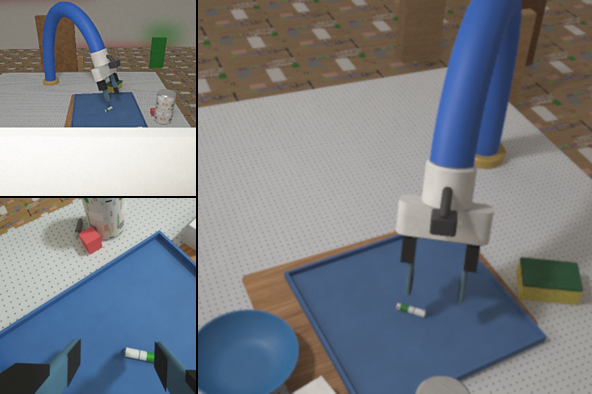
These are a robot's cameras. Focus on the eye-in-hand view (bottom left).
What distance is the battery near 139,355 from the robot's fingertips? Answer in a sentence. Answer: The battery near 139,355 is located 5.0 cm from the end effector's fingertips.
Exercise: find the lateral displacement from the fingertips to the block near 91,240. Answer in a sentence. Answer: Centering the tool tip on the block near 91,240 calls for a sideways translation of 4.1 cm to the left.
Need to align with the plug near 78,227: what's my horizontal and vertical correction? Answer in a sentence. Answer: Lining up the fingers on the plug near 78,227 means moving them 6.9 cm to the left and 17.0 cm up.
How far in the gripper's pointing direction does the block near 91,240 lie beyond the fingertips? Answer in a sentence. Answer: Counting only the direction the gripper points, the block near 91,240 is ahead of the jaw tips by 8.4 cm.
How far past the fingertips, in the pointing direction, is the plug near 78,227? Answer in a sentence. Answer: Moving straight along its axis, the tool tip reaches the level of the plug near 78,227 after 11.4 cm.
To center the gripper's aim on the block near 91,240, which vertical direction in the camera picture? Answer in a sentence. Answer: Aiming the end effector at the block near 91,240 requires, in the camera image, a move up.
